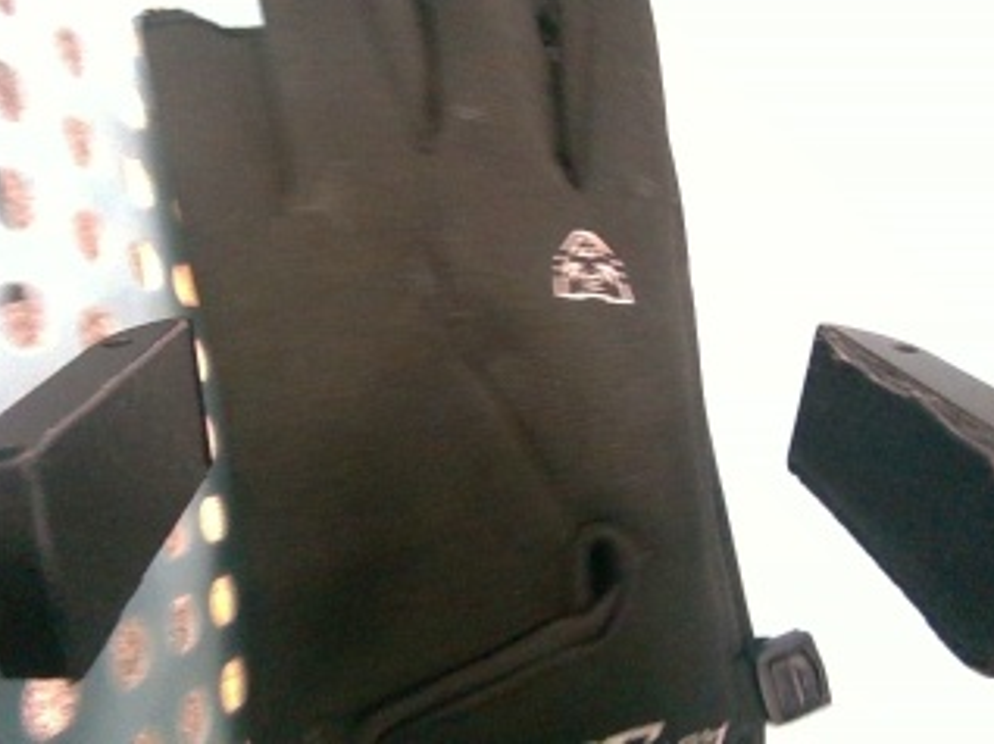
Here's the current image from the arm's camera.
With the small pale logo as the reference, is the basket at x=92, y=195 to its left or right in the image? left
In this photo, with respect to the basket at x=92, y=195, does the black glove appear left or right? right
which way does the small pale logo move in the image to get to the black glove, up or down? down
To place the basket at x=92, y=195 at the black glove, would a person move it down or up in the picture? down
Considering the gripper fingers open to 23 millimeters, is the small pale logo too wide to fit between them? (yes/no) no
